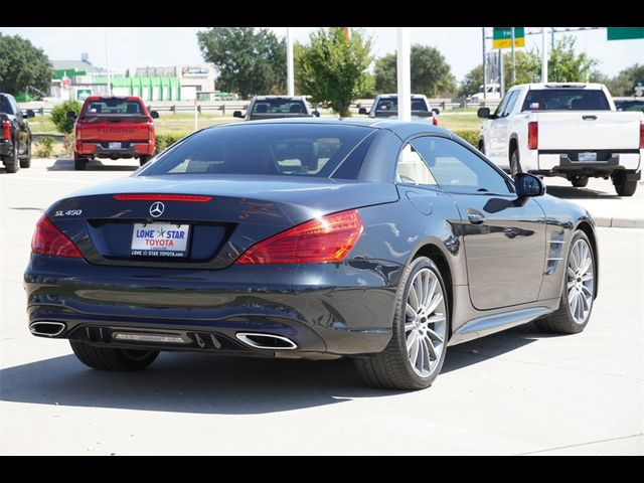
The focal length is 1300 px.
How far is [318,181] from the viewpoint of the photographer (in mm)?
6730

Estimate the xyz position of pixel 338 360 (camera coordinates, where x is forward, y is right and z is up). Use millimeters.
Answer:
(7871, 100, -720)

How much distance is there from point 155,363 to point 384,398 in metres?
1.72

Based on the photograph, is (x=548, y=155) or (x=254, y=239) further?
(x=548, y=155)

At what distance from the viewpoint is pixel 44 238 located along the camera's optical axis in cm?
675

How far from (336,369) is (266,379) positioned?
492 millimetres

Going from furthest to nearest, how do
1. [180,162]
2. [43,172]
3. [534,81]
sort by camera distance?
1. [534,81]
2. [43,172]
3. [180,162]

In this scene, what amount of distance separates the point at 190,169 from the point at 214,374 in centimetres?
118

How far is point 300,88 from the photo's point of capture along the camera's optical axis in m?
56.7

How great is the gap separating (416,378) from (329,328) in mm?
759

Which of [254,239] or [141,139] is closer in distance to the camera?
[254,239]

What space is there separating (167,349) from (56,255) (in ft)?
2.53

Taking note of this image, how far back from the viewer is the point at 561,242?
8.66 meters

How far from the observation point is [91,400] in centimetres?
671

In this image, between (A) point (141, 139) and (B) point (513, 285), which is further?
(A) point (141, 139)

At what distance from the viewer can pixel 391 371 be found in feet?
22.1

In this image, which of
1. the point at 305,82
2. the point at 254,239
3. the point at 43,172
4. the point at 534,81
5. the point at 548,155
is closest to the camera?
the point at 254,239

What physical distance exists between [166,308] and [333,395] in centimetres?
108

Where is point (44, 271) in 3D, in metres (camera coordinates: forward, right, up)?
(6.66, -1.42, -0.15)

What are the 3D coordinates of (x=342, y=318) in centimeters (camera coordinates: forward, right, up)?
(634, 10, -37)

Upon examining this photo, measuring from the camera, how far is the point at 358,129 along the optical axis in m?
7.34

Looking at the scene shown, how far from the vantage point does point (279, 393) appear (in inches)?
271

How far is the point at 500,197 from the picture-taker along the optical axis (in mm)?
8047
